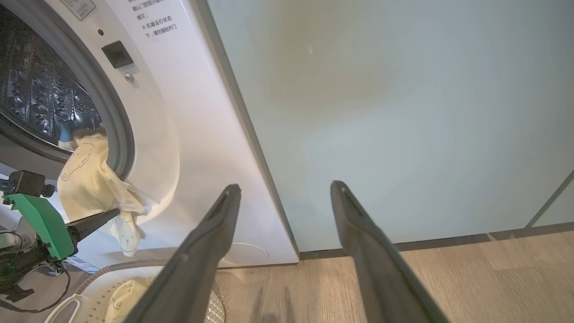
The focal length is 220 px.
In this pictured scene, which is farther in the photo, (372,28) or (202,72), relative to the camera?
(202,72)

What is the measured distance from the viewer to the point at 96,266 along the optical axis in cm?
54.2

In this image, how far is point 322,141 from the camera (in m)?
0.255

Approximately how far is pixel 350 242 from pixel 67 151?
1.829ft

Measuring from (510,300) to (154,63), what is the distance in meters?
0.654

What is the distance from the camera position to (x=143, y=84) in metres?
0.230

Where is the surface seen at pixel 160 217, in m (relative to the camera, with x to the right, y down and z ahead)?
(-0.215, 0.093, 0.367)

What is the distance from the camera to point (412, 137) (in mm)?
249

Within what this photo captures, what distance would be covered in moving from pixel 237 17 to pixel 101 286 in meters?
0.576

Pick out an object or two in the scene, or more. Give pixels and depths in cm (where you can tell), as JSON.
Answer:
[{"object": "drum", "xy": [41, 99]}, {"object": "washing machine", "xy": [189, 135], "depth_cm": 25.1}]

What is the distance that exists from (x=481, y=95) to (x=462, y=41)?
2.65 inches

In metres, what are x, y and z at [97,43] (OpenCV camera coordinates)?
(-0.184, -0.117, 0.202)

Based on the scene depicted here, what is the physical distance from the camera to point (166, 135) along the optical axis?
0.274m

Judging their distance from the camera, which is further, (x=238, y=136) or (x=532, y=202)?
(x=532, y=202)

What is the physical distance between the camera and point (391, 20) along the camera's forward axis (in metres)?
0.172

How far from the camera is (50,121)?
35.9cm

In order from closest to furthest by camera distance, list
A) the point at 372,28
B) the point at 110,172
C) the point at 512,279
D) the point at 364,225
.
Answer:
the point at 364,225 → the point at 372,28 → the point at 110,172 → the point at 512,279

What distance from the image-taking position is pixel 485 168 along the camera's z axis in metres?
0.281
